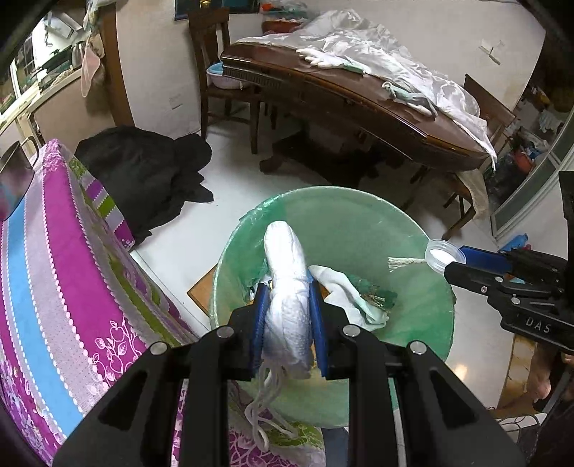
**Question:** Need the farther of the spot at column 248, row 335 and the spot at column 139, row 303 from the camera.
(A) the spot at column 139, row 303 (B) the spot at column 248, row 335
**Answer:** A

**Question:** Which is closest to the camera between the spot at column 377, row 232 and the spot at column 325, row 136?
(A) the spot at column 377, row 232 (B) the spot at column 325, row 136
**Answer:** A

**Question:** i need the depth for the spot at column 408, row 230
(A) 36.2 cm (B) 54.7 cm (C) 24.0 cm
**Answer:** C

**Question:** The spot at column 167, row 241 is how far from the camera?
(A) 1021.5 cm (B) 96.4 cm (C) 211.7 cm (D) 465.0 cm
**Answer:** B

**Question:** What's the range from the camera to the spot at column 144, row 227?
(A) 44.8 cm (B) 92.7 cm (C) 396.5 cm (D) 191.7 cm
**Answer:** B

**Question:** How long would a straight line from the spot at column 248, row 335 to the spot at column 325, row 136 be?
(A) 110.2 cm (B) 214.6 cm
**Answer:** A

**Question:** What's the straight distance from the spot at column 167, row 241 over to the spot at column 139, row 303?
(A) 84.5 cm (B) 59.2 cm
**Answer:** A

